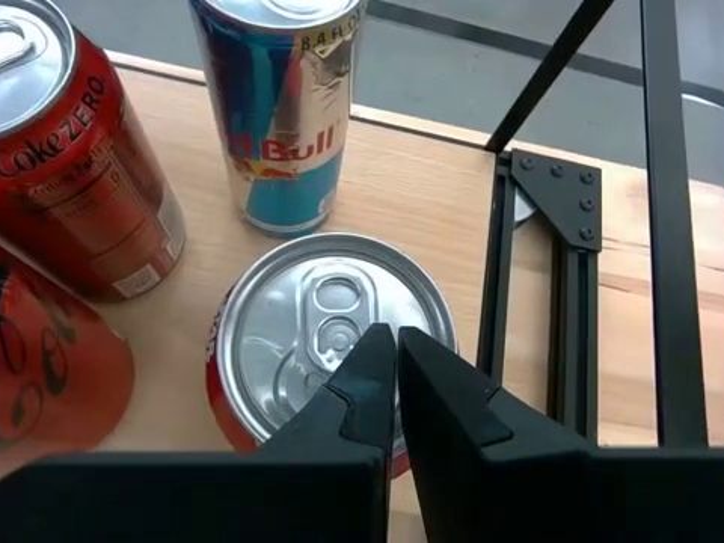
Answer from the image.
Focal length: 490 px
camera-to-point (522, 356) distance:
29 centimeters
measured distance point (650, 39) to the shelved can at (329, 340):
12 centimeters
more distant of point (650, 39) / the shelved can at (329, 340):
point (650, 39)
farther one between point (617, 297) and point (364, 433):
point (617, 297)
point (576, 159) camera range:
34 centimeters
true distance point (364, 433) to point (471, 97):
150 centimeters
